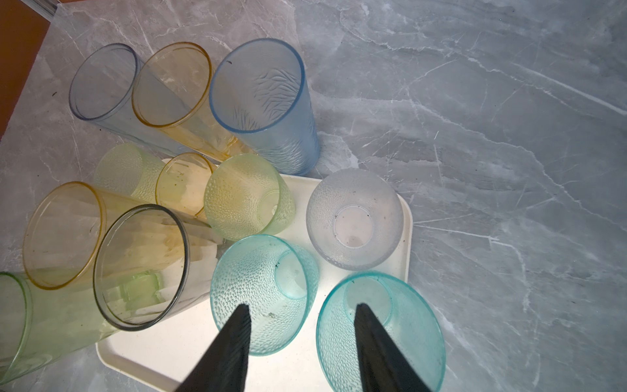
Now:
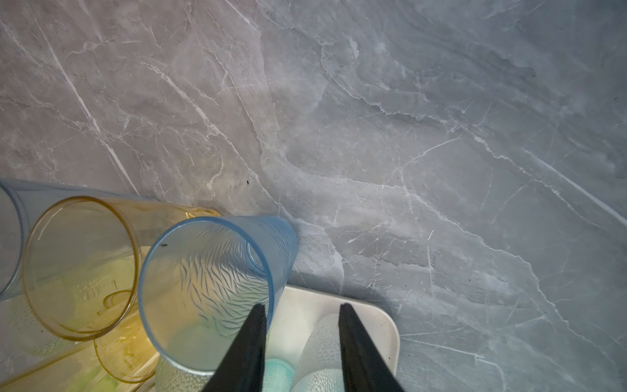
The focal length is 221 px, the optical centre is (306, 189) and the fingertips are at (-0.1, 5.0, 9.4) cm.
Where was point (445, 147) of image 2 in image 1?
[444, 68]
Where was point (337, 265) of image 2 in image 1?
[353, 165]
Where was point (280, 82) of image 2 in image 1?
[308, 37]
